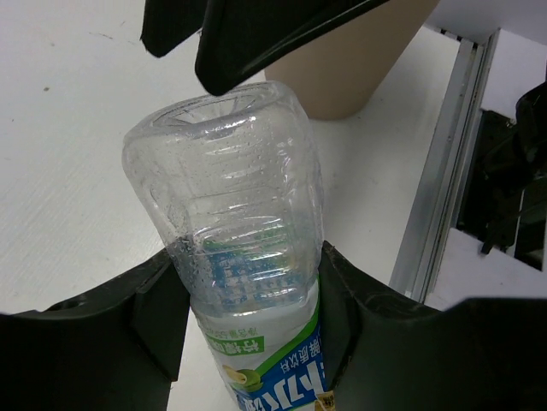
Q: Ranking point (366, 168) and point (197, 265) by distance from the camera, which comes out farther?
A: Point (366, 168).
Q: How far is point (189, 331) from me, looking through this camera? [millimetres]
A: Approx. 338 mm.
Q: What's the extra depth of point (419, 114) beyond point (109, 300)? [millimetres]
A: Approx. 398 mm.
